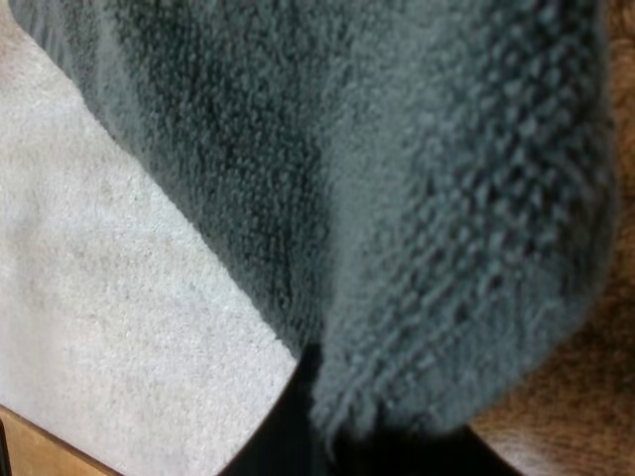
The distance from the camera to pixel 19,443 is 0.356 metres.
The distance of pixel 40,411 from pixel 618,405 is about 0.303 metres.
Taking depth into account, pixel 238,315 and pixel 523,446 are 0.099 metres apart.
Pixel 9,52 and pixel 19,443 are 0.220 metres apart.
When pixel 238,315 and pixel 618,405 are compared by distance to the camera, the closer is pixel 618,405.
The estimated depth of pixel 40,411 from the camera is 0.330 metres.
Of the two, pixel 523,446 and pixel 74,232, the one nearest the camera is pixel 523,446.
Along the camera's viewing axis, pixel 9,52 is 0.291 metres out.
